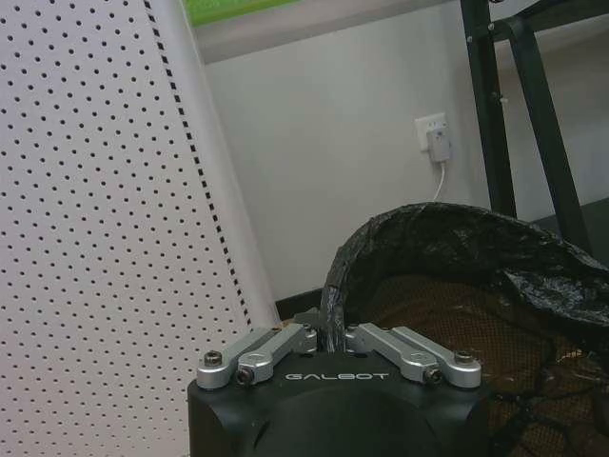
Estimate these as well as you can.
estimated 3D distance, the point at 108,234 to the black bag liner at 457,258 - 14.4 in
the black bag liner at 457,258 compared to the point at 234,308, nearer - the black bag liner at 457,258
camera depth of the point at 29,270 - 16.4 in
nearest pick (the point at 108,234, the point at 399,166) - the point at 108,234
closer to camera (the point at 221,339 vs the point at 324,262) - the point at 221,339
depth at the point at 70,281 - 16.8 in
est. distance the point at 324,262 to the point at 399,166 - 12.7 in
